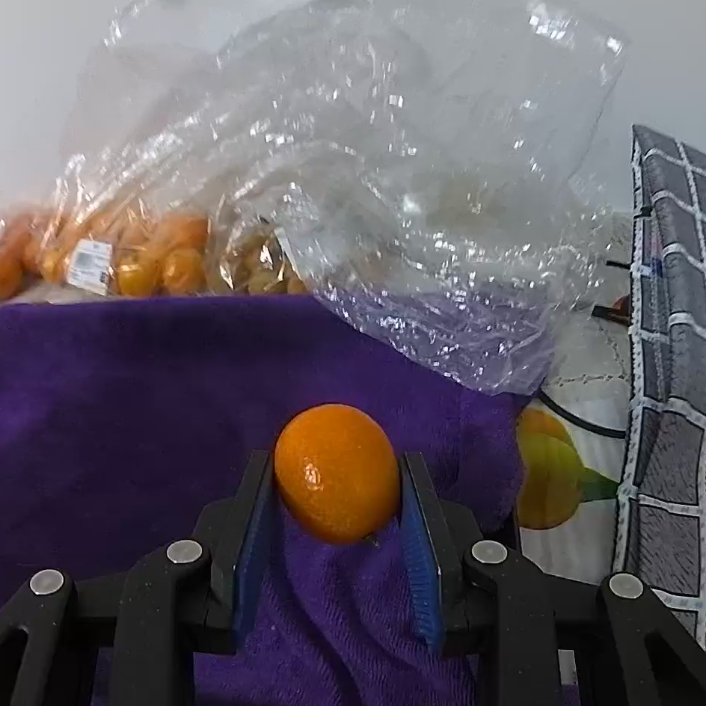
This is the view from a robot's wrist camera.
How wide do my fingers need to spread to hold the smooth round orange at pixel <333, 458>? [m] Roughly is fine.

Measured across, the smooth round orange at pixel <333, 458> comes to 0.03 metres.

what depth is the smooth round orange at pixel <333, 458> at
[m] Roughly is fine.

The image puts the smooth round orange at pixel <333, 458> at a depth of 0.11 metres.

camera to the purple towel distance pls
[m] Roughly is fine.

Along the camera's viewing axis, the purple towel is 0.22 metres out.

